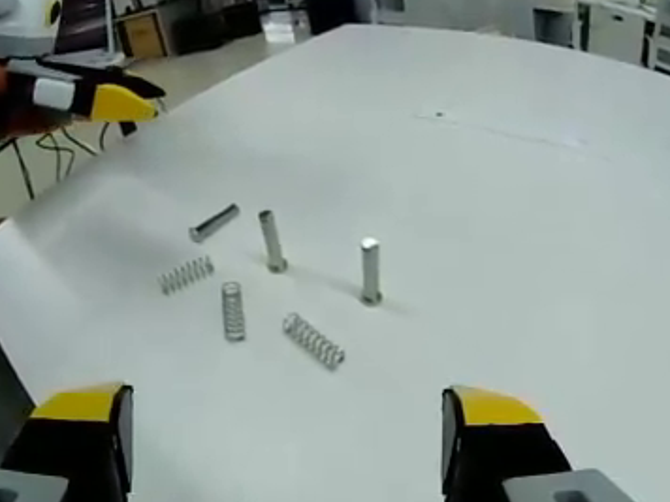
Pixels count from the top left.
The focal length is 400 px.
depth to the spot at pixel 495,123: 514 millimetres
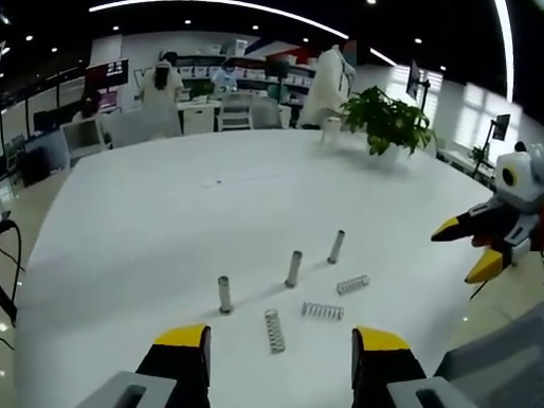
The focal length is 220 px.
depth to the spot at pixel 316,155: 869 millimetres
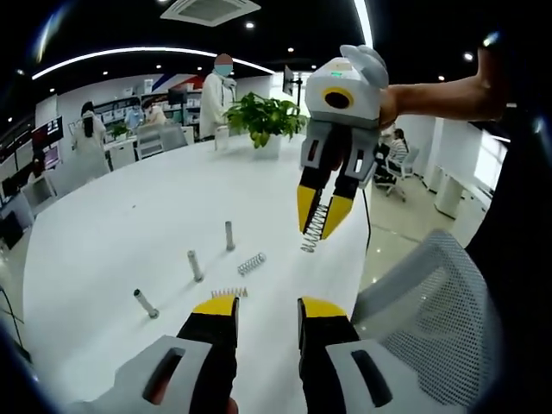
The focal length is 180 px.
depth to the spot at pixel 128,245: 300 millimetres
